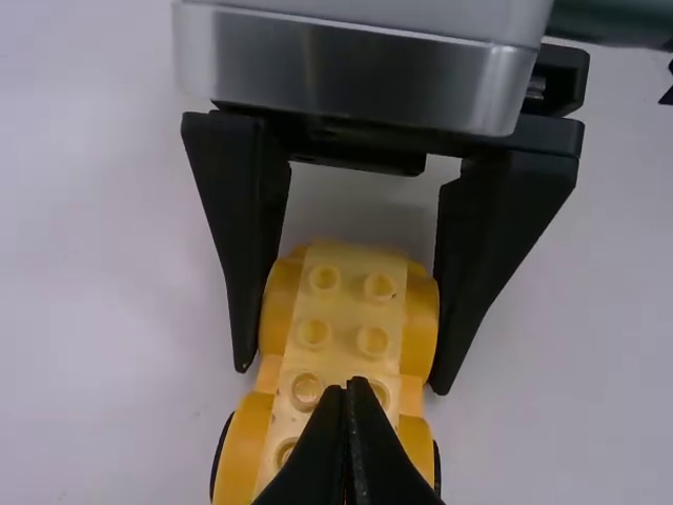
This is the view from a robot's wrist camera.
Measured from the camera, the point at (284, 371) is 11 cm away.
Measured from the camera, the point at (102, 270) is 17 cm away.
Measured from the camera, the point at (421, 430) is 11 cm away.
Measured from the camera, the point at (328, 214) is 18 cm away.
Measured from the camera, the point at (294, 78) is 7 cm away.
